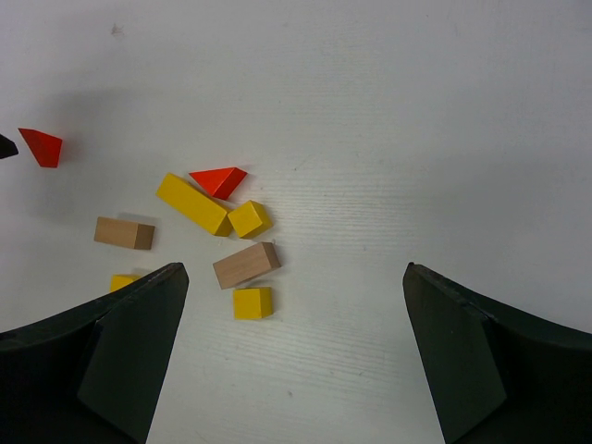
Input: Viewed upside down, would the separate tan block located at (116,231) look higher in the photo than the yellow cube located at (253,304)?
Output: no
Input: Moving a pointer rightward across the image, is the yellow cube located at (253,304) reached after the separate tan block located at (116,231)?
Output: yes
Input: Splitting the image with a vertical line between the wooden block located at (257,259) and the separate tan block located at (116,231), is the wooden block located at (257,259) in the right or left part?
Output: right
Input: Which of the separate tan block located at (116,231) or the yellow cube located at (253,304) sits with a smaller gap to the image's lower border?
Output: the yellow cube
